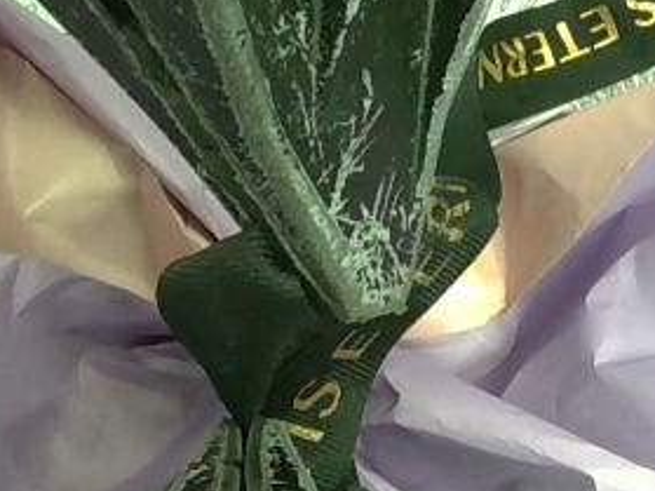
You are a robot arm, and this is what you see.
Give me the depth of point column 10, row 433.
Answer: about 13.2 centimetres
Camera-to-point column 435, row 123 range?
Answer: about 12.1 centimetres
Distance of point column 52, row 135 from the lens?
Answer: about 17.9 centimetres
depth of point column 355, row 8
Answer: about 10.2 centimetres
Please compute the straight-line distance between point column 10, row 433 and point column 52, row 135.
Answer: about 6.8 centimetres
What is the true 3D distance from point column 642, row 238 to point column 34, row 191?
Answer: about 11.6 centimetres
Can you tell how far point column 34, row 191 is from the camera?
Answer: about 17.6 centimetres
Point column 367, row 353 — depth?
Answer: about 14.2 centimetres
